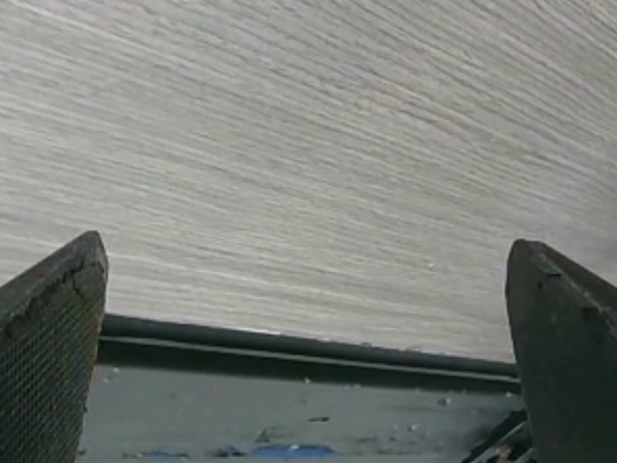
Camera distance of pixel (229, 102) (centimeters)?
around 24 centimetres
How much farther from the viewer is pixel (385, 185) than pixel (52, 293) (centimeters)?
around 18 centimetres
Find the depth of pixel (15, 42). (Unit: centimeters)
around 20 centimetres
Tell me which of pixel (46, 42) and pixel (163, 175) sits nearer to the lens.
pixel (46, 42)
